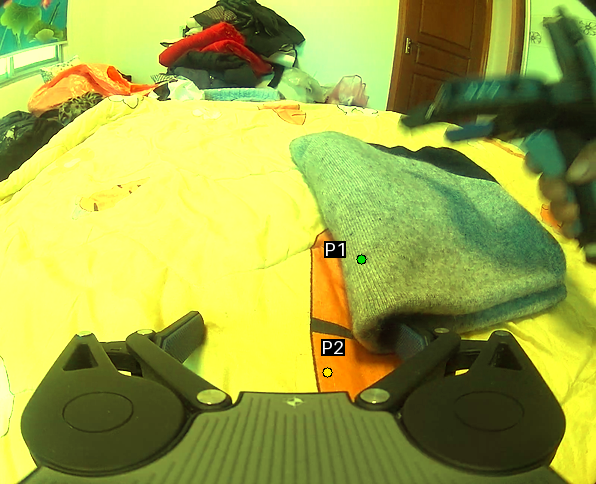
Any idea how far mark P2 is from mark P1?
5.9 cm
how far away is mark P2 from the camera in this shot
12.5 cm
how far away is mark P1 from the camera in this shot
13.9 cm
